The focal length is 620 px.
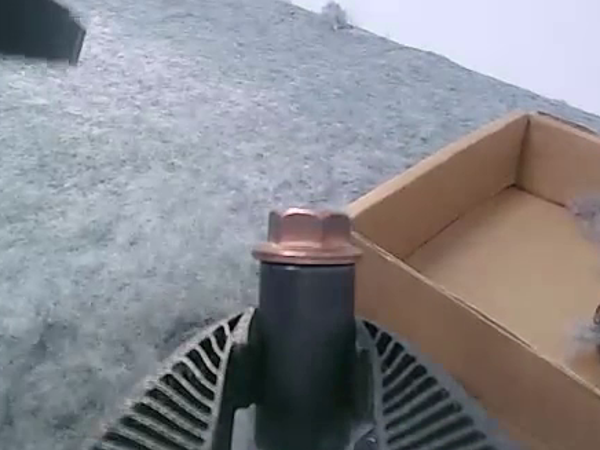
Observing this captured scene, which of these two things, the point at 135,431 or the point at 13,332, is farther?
the point at 13,332

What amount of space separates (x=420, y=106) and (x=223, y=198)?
150mm

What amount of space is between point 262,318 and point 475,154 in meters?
0.172

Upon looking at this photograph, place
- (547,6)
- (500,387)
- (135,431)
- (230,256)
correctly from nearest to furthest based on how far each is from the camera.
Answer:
1. (135,431)
2. (500,387)
3. (230,256)
4. (547,6)

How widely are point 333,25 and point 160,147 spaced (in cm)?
21.3

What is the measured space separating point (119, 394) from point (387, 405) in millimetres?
112

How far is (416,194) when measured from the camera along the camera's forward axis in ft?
0.769

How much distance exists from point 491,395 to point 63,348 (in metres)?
0.126

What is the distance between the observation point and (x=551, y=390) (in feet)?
0.524

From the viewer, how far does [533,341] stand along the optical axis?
0.711 feet

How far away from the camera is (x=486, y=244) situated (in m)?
0.260

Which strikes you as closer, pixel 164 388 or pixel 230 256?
pixel 164 388

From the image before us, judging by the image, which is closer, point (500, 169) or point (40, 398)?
point (40, 398)

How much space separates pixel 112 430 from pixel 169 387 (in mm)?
12

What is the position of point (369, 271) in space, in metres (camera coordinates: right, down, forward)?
(0.021, 0.014, 0.189)

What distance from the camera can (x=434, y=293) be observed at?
0.570 feet

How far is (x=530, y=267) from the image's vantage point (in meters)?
0.250

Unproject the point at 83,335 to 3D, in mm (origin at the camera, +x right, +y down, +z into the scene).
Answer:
(-67, 34, 199)

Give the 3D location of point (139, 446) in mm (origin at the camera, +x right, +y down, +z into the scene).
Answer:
(-21, 29, 86)

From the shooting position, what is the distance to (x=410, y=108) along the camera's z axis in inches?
13.97

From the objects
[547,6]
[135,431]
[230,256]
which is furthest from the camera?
[547,6]

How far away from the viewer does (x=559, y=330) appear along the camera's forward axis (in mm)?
221

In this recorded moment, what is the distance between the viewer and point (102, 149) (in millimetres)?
286
